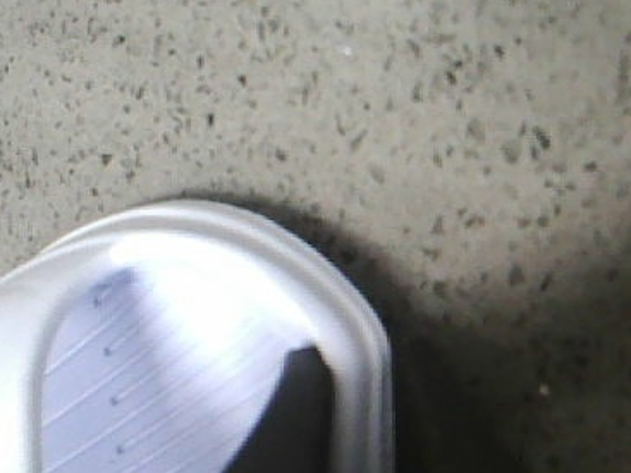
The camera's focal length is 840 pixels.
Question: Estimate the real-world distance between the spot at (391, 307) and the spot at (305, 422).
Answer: 0.044 m.

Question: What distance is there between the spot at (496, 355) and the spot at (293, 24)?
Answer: 0.067 m.

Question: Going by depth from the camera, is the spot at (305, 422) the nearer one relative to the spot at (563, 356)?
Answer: Yes.

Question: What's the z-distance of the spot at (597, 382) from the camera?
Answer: 0.114 m.

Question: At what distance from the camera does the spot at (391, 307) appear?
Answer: 0.134 m.

